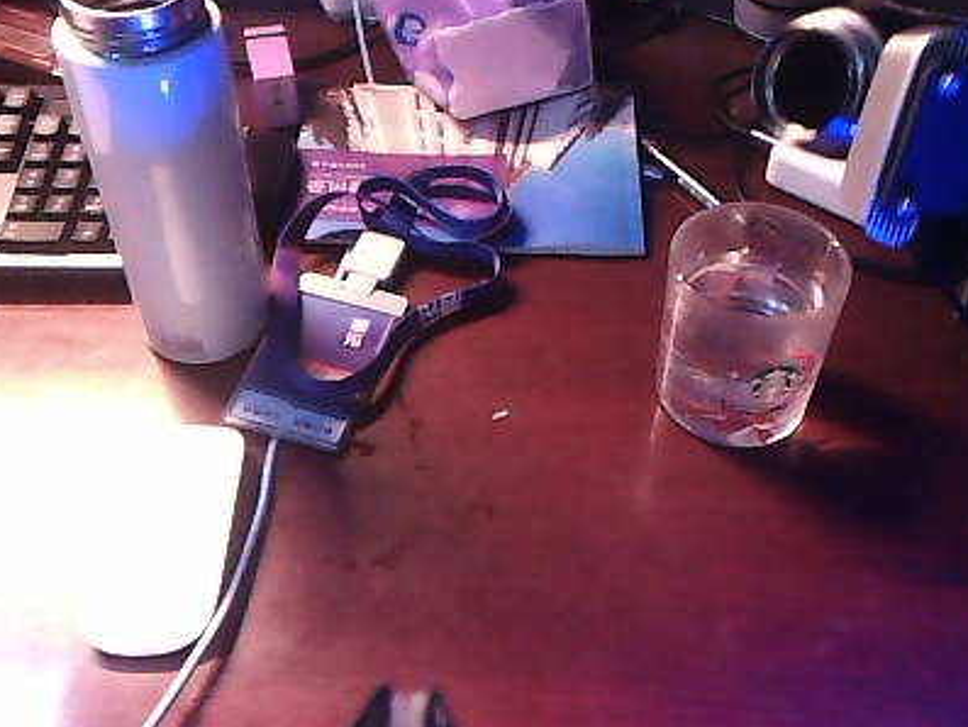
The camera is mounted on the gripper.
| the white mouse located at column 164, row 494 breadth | 67mm |
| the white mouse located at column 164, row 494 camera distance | 496mm |
